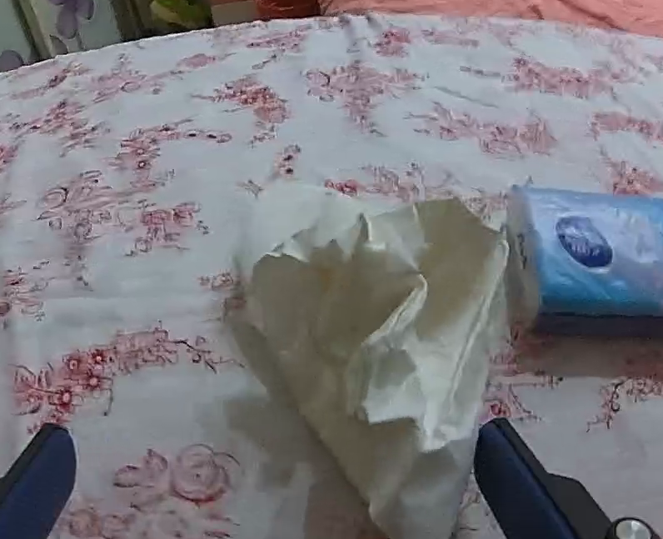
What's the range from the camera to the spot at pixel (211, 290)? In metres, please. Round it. 0.17 metres
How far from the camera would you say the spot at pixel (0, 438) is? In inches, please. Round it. 5 inches
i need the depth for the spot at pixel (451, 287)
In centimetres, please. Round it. 13 centimetres
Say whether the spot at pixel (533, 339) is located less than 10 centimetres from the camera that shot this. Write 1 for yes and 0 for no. 0
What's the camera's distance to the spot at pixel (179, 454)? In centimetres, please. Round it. 13 centimetres
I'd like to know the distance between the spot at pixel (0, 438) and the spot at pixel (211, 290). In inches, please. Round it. 3 inches
